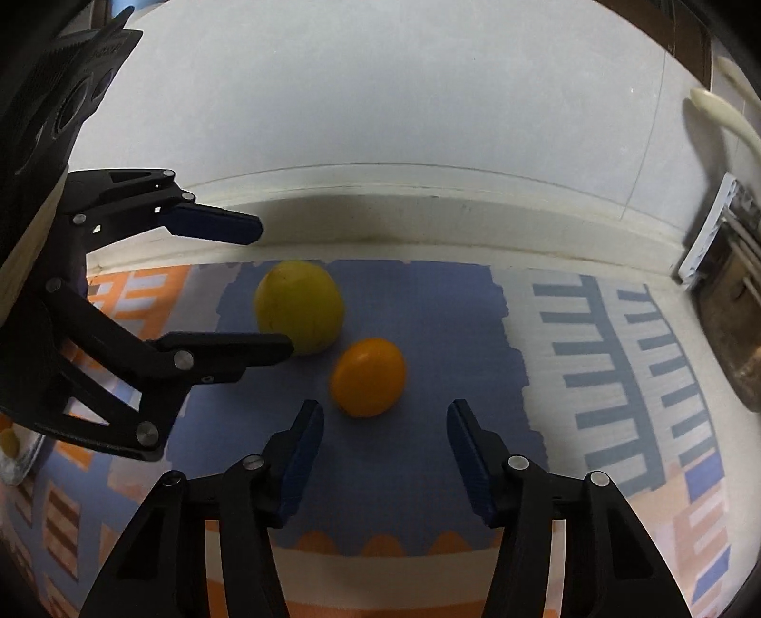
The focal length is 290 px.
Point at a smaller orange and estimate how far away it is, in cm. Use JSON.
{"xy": [368, 376], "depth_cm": 12.2}
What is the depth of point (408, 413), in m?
0.137
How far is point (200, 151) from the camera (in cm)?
17.0
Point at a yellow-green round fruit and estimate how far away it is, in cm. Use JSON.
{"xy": [297, 299], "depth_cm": 12.9}
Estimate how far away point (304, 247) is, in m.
0.222
